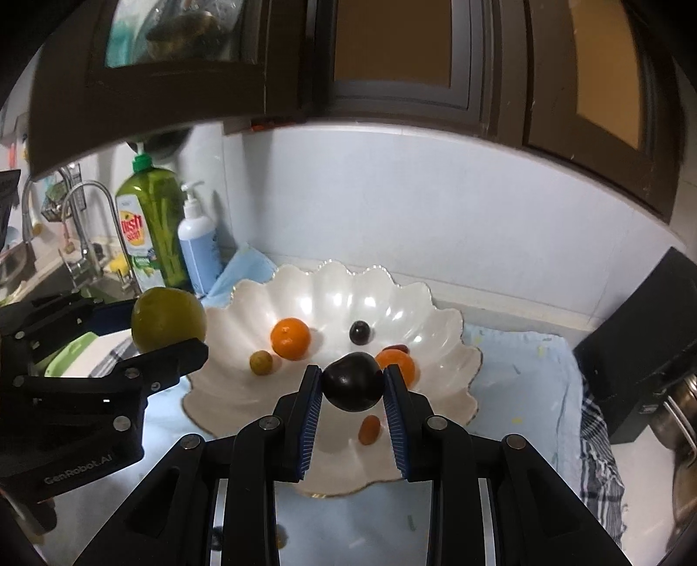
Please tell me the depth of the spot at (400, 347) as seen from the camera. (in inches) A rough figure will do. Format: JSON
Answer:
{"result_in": 12}
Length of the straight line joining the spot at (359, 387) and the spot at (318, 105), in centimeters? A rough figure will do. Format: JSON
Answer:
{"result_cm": 45}
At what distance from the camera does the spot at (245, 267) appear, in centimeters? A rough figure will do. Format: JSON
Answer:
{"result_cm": 38}
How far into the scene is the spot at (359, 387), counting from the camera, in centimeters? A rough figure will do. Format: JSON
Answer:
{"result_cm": 11}
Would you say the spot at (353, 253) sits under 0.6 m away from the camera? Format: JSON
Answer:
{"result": true}
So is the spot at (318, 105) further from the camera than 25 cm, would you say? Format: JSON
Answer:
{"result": true}
